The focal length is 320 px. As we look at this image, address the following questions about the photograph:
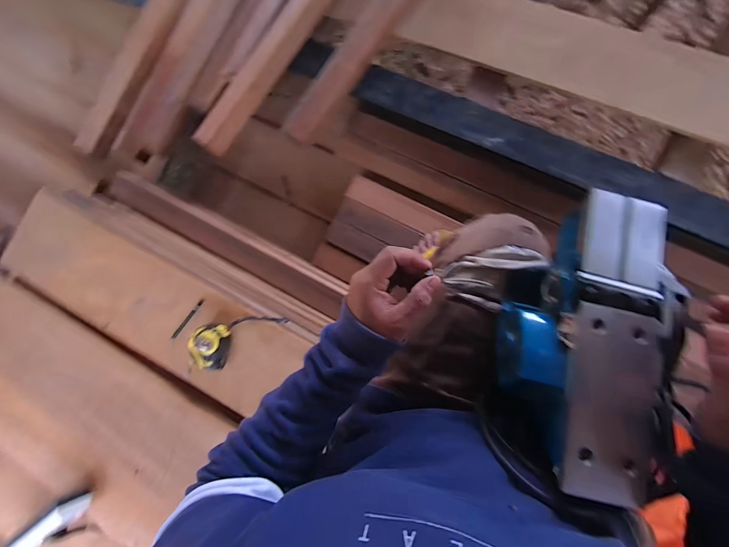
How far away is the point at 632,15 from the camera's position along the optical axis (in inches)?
66.23

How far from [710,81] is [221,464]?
1.222 metres

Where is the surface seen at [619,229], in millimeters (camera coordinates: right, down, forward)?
(254, -44, 315)

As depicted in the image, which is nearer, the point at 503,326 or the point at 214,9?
the point at 503,326

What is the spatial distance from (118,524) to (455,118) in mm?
1237

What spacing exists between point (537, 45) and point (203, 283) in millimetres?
969

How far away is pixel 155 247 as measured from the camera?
66.9cm

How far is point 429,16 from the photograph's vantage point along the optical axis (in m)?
0.853

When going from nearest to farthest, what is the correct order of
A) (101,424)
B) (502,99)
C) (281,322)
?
(281,322) → (101,424) → (502,99)

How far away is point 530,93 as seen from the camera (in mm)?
1662

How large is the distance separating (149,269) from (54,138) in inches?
36.31

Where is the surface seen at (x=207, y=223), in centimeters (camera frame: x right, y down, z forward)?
(-43.0, -13.8, 86.7)

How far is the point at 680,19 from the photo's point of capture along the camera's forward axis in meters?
1.596

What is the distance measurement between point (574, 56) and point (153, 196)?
1.147 metres

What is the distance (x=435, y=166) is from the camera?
0.923 meters

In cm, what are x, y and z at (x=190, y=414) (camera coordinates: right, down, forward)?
(-35.5, 28.8, 64.6)

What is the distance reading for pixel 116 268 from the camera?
65.0cm

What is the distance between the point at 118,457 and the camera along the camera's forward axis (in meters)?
0.671

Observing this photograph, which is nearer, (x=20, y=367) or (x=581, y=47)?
(x=20, y=367)

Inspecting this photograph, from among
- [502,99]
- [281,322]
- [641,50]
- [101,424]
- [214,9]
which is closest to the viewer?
[281,322]

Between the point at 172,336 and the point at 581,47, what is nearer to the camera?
the point at 172,336

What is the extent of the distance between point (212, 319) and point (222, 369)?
0.346 feet

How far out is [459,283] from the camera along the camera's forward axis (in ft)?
1.261
